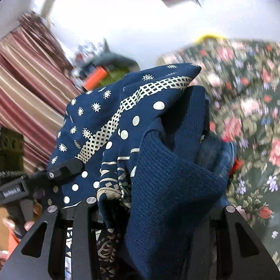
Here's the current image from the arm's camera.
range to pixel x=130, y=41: 1.13m.
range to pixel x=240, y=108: 0.23m.
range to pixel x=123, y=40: 1.13m.
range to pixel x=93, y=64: 1.15m.
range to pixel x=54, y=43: 1.23m.
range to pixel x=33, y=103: 1.18m.
